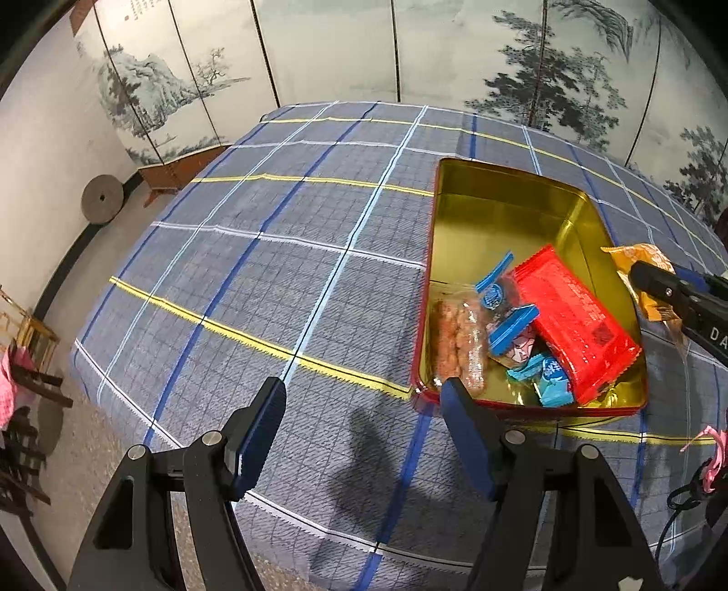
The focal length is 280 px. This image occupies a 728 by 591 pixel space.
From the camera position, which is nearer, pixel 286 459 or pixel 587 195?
pixel 286 459

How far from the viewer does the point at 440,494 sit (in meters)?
0.145

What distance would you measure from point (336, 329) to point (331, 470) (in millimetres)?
104

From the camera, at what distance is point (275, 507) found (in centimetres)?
14.6

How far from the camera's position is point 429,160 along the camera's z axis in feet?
1.091

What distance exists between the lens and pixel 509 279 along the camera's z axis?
6.67 inches

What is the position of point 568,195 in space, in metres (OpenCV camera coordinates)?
(0.225, -0.124, 0.227)

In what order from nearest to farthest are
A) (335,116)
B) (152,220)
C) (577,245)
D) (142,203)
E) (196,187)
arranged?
(577,245) < (196,187) < (335,116) < (152,220) < (142,203)

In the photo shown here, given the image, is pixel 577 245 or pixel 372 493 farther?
pixel 577 245

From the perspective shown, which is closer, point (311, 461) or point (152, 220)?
point (311, 461)

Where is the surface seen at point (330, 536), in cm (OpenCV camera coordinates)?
(-2.1, 14.5, 13.4)

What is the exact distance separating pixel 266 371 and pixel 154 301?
177 millimetres

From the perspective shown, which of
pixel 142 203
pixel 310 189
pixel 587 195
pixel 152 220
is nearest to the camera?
pixel 587 195

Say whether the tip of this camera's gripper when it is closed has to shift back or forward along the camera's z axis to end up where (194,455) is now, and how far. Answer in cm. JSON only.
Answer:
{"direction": "back", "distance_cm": 6.8}

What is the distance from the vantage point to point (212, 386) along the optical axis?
196 millimetres

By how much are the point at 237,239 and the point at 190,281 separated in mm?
69

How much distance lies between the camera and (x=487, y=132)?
386mm

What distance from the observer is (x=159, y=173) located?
138.4 cm

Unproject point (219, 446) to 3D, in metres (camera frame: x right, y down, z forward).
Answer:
(-0.042, 0.041, 0.068)

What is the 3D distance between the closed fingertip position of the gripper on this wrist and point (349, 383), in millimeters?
63

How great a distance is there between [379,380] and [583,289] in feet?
0.525

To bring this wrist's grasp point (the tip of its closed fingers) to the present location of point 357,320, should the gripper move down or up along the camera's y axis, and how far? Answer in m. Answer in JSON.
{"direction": "up", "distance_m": 0.026}

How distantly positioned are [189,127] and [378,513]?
1746mm

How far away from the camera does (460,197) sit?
28.1cm

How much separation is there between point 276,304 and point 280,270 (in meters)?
0.038

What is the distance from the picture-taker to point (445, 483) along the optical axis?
148 mm

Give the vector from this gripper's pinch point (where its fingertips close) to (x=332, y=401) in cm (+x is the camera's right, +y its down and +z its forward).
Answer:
(-2.0, 2.9, 5.4)
